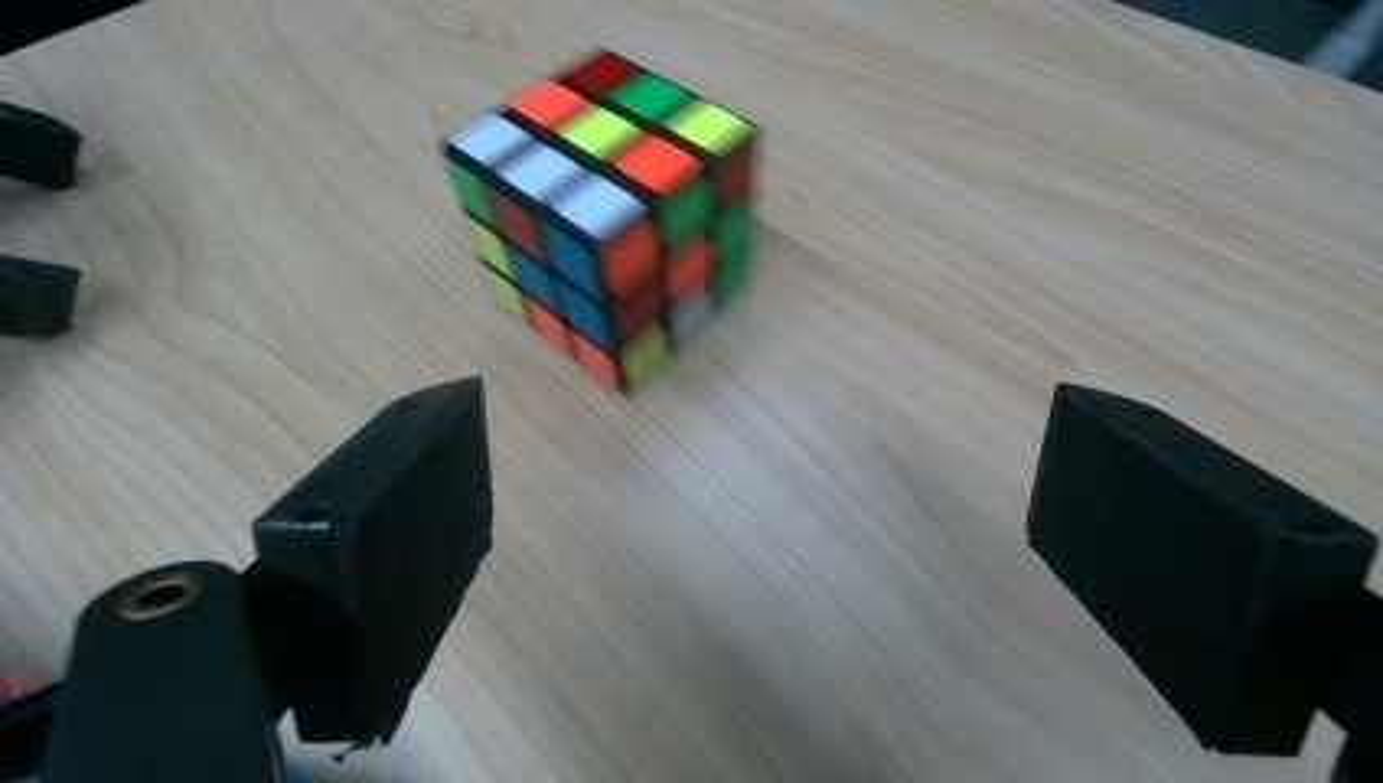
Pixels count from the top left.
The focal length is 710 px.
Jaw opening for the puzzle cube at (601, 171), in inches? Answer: 3 inches
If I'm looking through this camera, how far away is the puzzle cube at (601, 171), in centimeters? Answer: 16 centimeters
